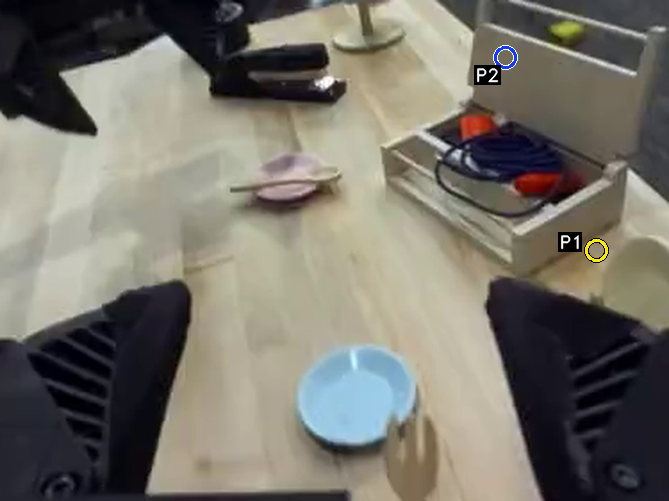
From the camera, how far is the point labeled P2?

Around 0.570 m.

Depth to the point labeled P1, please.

Around 0.506 m.

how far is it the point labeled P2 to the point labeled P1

Around 0.189 m.

